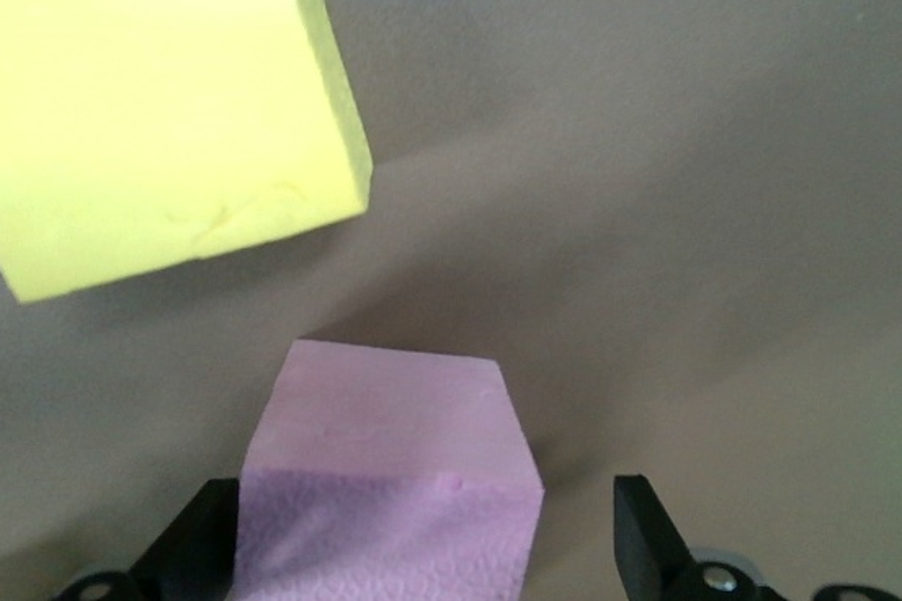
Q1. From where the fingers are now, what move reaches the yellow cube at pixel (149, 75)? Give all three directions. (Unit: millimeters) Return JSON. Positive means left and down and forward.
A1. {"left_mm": 42, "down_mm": -96, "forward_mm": -51}

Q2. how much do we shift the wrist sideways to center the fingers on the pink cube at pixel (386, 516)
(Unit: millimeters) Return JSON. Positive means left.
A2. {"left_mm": 7}

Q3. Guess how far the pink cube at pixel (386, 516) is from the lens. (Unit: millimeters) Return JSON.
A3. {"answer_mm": 127}

